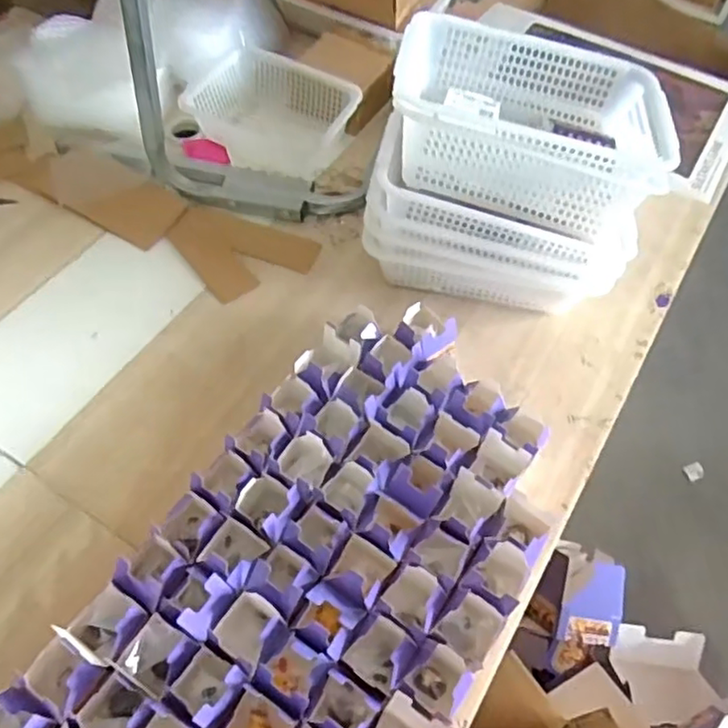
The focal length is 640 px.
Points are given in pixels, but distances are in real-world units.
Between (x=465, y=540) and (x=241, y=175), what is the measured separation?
701 millimetres

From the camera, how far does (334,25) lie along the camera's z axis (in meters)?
1.25

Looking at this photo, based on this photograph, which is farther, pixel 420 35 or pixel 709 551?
pixel 709 551

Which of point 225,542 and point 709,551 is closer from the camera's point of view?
point 225,542

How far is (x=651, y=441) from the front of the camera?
1.66 metres

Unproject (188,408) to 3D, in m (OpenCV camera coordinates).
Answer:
(-0.231, 0.059, 0.843)

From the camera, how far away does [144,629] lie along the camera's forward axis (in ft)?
2.06

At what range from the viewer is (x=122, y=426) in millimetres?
824

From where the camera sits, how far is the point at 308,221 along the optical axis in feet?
3.42

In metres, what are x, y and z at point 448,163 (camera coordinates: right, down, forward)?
(0.106, -0.251, 0.804)

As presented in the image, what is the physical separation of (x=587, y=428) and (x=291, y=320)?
1.458 ft

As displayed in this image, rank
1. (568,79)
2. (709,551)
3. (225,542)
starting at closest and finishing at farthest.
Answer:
(225,542)
(568,79)
(709,551)

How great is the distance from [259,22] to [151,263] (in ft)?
1.97

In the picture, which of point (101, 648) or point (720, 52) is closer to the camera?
point (101, 648)

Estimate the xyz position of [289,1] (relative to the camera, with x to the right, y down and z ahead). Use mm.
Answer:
(-146, -711, 1258)

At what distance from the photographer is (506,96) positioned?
3.232 ft

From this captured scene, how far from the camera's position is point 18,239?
101.8 centimetres

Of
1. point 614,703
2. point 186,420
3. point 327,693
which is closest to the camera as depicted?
point 327,693

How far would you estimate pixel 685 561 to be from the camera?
1.55 metres

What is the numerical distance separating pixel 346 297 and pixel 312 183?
227 millimetres

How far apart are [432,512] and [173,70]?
94.2cm

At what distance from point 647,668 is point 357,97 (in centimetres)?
123.7

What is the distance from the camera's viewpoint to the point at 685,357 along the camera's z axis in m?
1.86
